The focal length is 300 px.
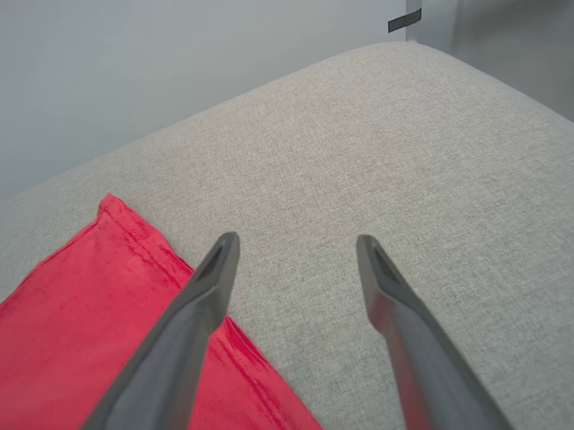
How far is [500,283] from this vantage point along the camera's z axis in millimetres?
162

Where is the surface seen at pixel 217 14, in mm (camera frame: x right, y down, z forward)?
(-115, -333, 484)

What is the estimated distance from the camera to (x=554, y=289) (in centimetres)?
15.2

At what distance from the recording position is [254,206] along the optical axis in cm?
23.8

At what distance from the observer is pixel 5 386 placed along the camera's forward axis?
194 millimetres

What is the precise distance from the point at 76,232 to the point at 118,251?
0.226 ft

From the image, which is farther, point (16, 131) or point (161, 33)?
point (16, 131)

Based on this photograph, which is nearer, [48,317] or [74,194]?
[48,317]

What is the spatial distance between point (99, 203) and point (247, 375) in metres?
0.227

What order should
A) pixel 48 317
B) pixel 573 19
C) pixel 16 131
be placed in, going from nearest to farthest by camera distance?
pixel 48 317, pixel 16 131, pixel 573 19

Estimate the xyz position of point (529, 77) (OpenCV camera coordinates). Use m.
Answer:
(0.916, -0.521, 1.088)

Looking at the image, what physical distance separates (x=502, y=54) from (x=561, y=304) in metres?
1.500

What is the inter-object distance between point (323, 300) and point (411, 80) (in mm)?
254

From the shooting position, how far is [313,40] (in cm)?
54.9

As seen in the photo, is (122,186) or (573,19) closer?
(122,186)

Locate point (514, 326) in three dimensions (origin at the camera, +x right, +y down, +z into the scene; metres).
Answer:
(0.115, 0.056, 0.148)

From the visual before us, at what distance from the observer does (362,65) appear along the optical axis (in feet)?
1.155

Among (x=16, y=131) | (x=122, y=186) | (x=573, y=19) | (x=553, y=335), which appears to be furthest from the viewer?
(x=573, y=19)

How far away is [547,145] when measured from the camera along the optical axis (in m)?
0.215

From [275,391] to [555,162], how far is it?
0.781ft

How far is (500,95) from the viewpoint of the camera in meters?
0.261

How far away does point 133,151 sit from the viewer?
36.6 cm

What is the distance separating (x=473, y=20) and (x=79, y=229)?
1.885 meters
